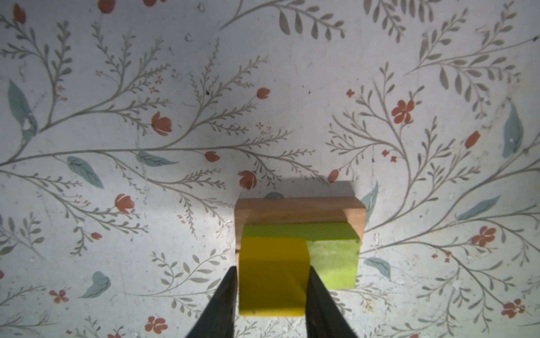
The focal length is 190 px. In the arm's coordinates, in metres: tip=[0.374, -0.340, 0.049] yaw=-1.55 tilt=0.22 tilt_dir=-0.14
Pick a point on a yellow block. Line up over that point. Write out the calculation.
Yellow block: at (273, 281)
Going straight down, the gripper lands at: (268, 279)
Offset right in the image ≈ 0.001 m
Offset up in the image ≈ 0.009 m
Image right, in the arm's axes = (cos(yaw), sin(yaw)) = (cos(-1.55), sin(-1.55)) = (0.021, -1.000)
Image up, in the arm's axes = (-sin(yaw), cos(yaw)) = (1.000, 0.021)
Move = offset right × image right + offset up × image up = 0.001 × (0.021, -1.000) + 0.009 × (1.000, 0.021) = (0.009, -0.001) m
Goal = tip + move = (0.374, -0.340) + (0.009, -0.001) = (0.383, -0.341) m
Distance to move = √(0.009² + (-0.001)²) = 0.009 m
Lined up before the move (within 0.02 m)? 0.009 < 0.02, so yes
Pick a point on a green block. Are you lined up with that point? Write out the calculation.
Green block: at (332, 263)
Going straight down, the gripper lands at: (268, 279)
Offset right in the image ≈ 0.033 m
Offset up in the image ≈ 0.005 m
Image right, in the arm's axes = (cos(yaw), sin(yaw)) = (cos(-1.55), sin(-1.55)) = (0.021, -1.000)
Image up, in the arm's axes = (-sin(yaw), cos(yaw)) = (1.000, 0.021)
Move = offset right × image right + offset up × image up = 0.033 × (0.021, -1.000) + 0.005 × (1.000, 0.021) = (0.006, -0.033) m
Goal = tip + move = (0.374, -0.340) + (0.006, -0.033) = (0.380, -0.373) m
Distance to move = √(0.006² + (-0.033)²) = 0.034 m
Lined up (within 0.02 m)? 0.034 ≥ 0.02, so no
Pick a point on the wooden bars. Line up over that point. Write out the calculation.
Wooden bars: at (294, 209)
Going straight down, the gripper lands at: (268, 279)
Offset right in the image ≈ 0.016 m
Offset up in the image ≈ 0.026 m
Image right, in the arm's axes = (cos(yaw), sin(yaw)) = (cos(-1.55), sin(-1.55)) = (0.021, -1.000)
Image up, in the arm's axes = (-sin(yaw), cos(yaw)) = (1.000, 0.021)
Move = offset right × image right + offset up × image up = 0.016 × (0.021, -1.000) + 0.026 × (1.000, 0.021) = (0.026, -0.015) m
Goal = tip + move = (0.374, -0.340) + (0.026, -0.015) = (0.400, -0.355) m
Distance to move = √(0.026² + (-0.015)²) = 0.030 m
Lined up before the move (within 0.02 m)? 0.030 ≥ 0.02, so no
